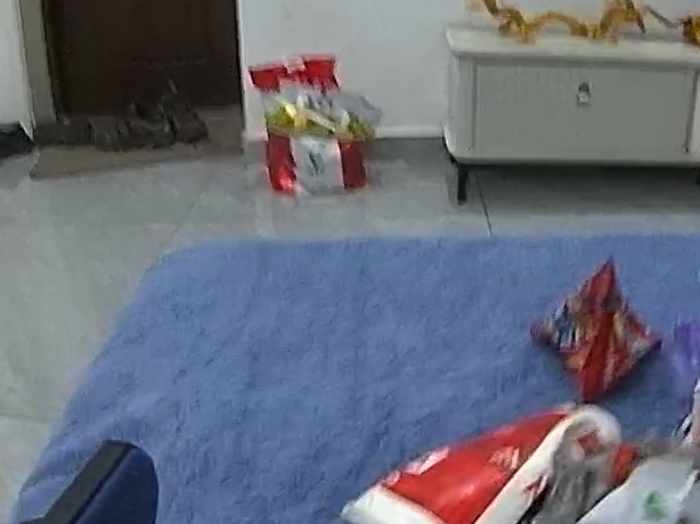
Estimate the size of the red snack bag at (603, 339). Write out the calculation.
True size ~ 6.1 cm
Edges: (568, 295), (632, 375)
Size in pixels = sqrt((632 - 568)**2 + (375 - 295)**2) = 102 px
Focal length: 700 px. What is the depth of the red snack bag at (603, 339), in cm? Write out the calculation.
Depth = focal length * true size / size in pixels = 700 * 6.1 / 102 = 41.9 cm
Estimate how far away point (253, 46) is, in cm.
191.0
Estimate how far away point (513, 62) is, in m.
1.679
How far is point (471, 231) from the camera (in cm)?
169.9
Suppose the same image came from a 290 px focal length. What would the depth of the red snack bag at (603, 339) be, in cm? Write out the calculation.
Depth = focal length * true size / size in pixels = 290 * 6.1 / 102 = 17.3 cm
